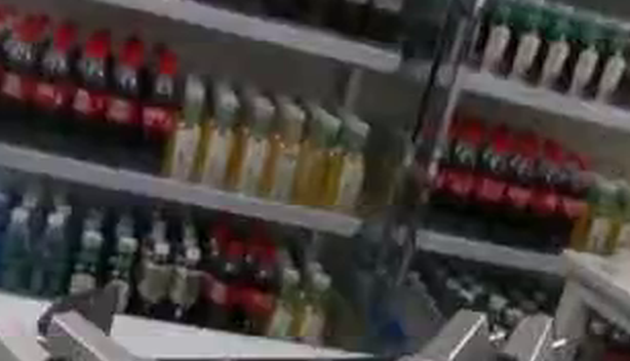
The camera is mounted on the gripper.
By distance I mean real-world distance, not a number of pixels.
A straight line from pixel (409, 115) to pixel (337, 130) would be 0.15 m long.
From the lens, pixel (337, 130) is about 1.45 m away.
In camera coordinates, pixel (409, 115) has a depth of 1.39 m.
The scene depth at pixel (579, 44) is 1.60 m.
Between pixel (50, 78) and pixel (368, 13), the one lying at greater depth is pixel (368, 13).
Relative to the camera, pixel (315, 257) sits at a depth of 1.63 m.
